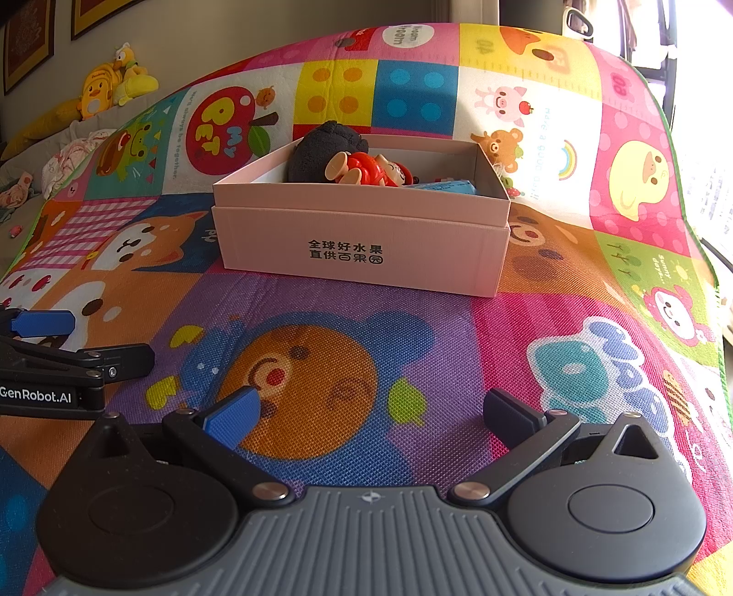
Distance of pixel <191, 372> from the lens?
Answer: 17cm
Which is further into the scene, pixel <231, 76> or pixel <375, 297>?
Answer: pixel <231, 76>
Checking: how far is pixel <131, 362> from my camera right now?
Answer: 15cm
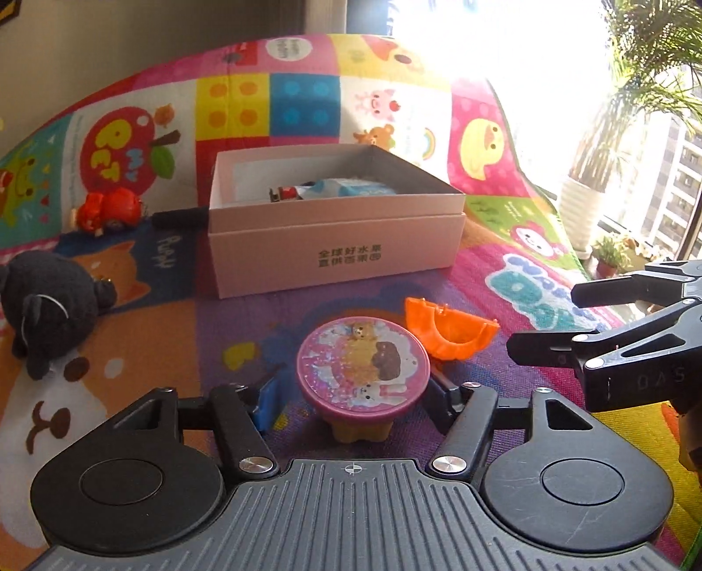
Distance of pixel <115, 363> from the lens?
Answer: 17cm
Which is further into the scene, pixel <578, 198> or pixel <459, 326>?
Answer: pixel <578, 198>
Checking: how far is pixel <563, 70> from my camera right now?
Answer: 154cm
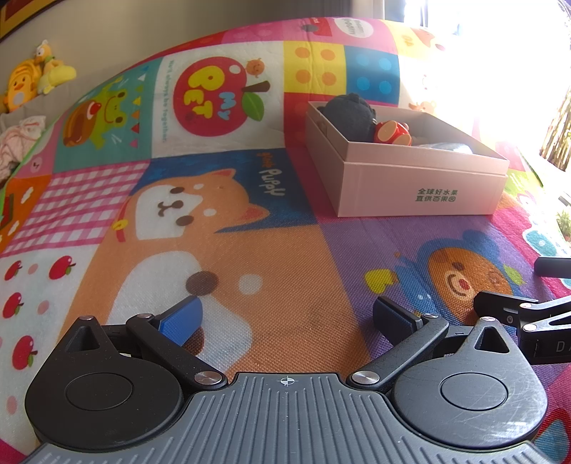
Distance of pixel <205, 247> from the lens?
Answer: 20cm
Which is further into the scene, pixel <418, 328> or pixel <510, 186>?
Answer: pixel <510, 186>
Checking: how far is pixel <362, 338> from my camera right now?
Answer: 14cm
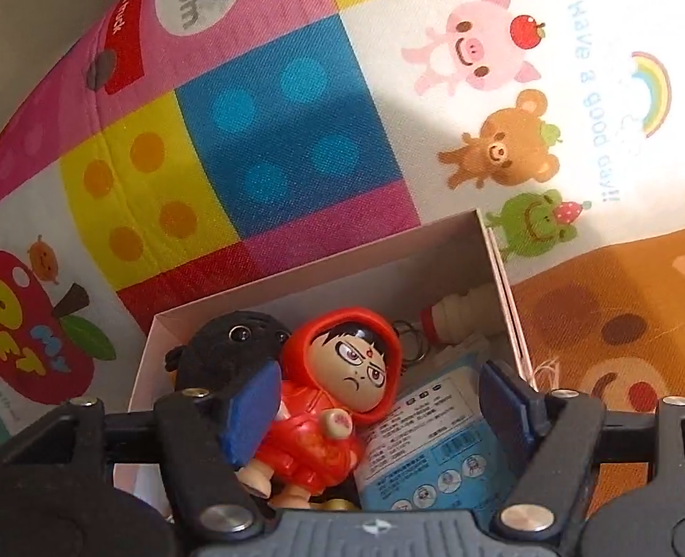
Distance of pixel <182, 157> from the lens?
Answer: 27cm
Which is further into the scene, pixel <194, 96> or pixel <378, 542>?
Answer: pixel <194, 96>
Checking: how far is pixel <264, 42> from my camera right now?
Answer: 25cm
